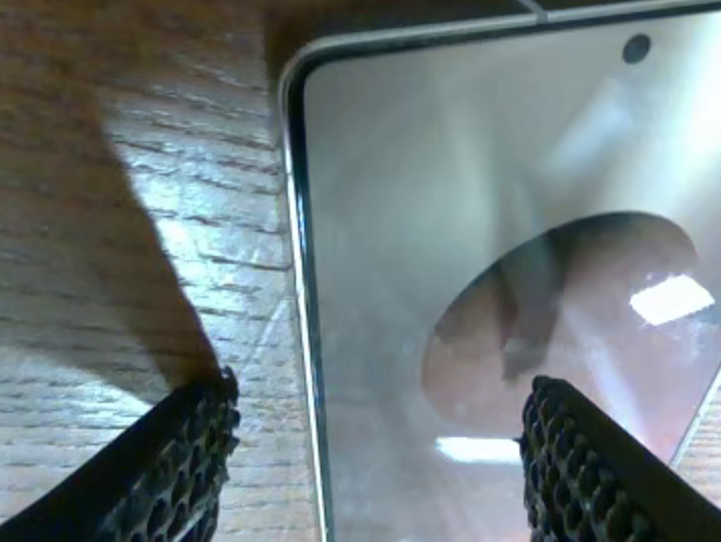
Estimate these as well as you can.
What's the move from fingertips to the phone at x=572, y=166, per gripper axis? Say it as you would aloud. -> three centimetres to the right / four centimetres up / zero centimetres forward
